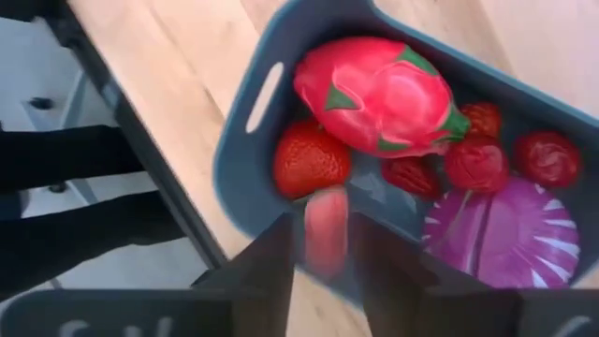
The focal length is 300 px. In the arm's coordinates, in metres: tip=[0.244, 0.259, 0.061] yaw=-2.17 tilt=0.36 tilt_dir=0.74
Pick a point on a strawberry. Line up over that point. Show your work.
Strawberry: at (311, 159)
Spot straight below the gripper: (328, 218)
Gap right in the picture ≈ -0.016 m
Gap up in the picture ≈ 0.015 m
Picture right, in the arm's axes = (cos(yaw), sin(yaw)) = (cos(-2.17), sin(-2.17)) = (-0.564, -0.826)
Picture up, in the arm's axes = (-sin(yaw), cos(yaw)) = (0.826, -0.564)
Move = gap right × picture right + gap up × picture up = -0.016 × (-0.564, -0.826) + 0.015 × (0.826, -0.564) = (0.021, 0.005) m
Target = tip + move = (0.244, 0.259) + (0.021, 0.005) = (0.265, 0.264) m
Distance to move = √(0.021² + 0.005²) = 0.022 m
Lined up before the move (within 0.02 m)? 0.022 ≥ 0.02, so no
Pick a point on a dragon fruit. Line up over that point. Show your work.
Dragon fruit: at (379, 93)
Spot straight below the gripper: (328, 218)
Gap right in the picture ≈ 0.013 m
Gap up in the picture ≈ 0.045 m
Picture right, in the arm's axes = (cos(yaw), sin(yaw)) = (cos(-2.17), sin(-2.17)) = (-0.564, -0.826)
Picture up, in the arm's axes = (-sin(yaw), cos(yaw)) = (0.826, -0.564)
Move = gap right × picture right + gap up × picture up = 0.013 × (-0.564, -0.826) + 0.045 × (0.826, -0.564) = (0.030, -0.036) m
Target = tip + move = (0.244, 0.259) + (0.030, -0.036) = (0.274, 0.223) m
Distance to move = √(0.030² + (-0.036)²) = 0.047 m
Lined up before the move (within 0.02 m)? 0.047 ≥ 0.02, so no
